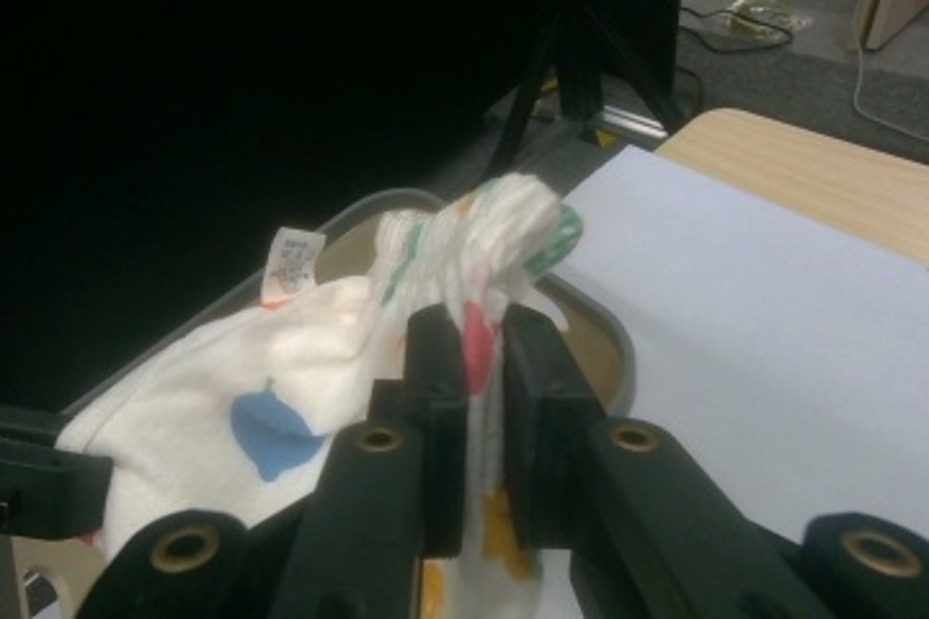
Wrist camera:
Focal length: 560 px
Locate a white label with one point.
(295, 264)
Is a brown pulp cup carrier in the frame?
no
